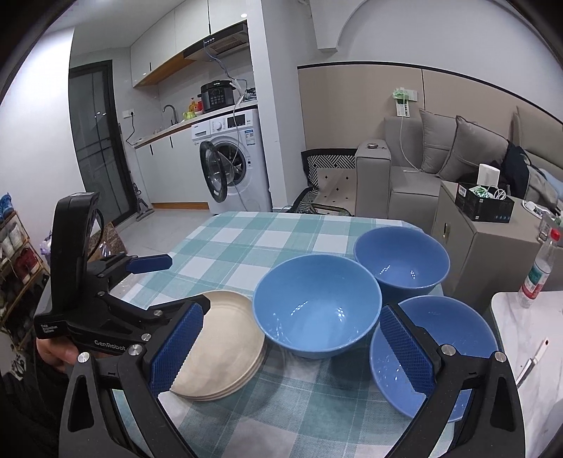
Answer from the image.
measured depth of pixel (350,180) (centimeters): 181.9
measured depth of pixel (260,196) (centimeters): 159.4
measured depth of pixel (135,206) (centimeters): 214.5
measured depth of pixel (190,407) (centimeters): 21.4
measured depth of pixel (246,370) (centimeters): 22.5
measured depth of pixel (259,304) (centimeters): 27.9
